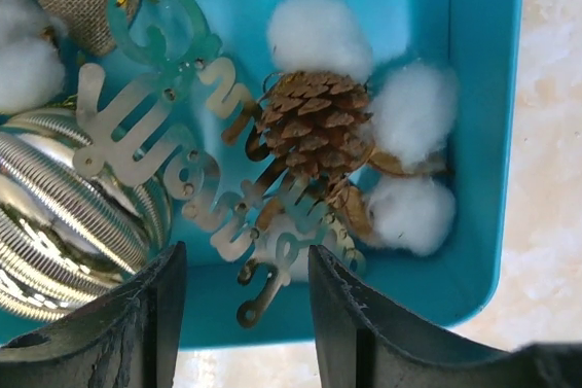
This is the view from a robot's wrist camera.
the pine cone at (314, 115) distance from lens:
14.8cm
the pine cone at (314, 115) breadth:
3.6cm
